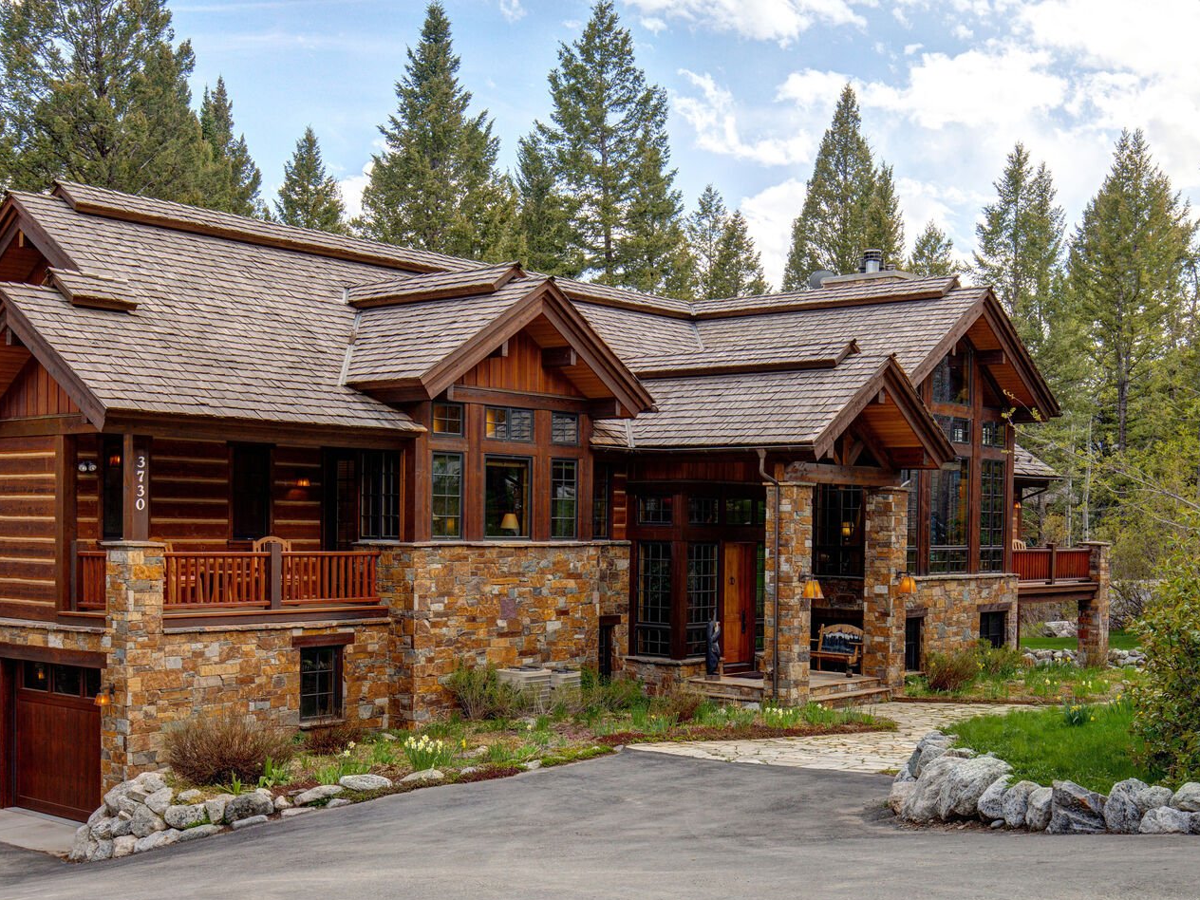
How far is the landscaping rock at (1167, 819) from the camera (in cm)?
1096.1
